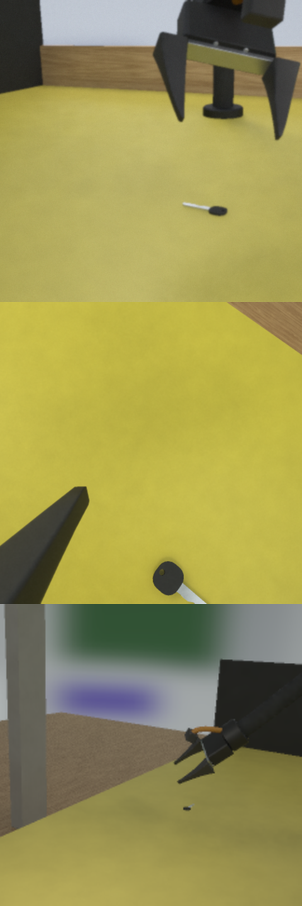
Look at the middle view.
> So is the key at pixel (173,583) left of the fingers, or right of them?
left
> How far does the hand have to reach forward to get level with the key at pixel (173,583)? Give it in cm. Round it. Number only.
3
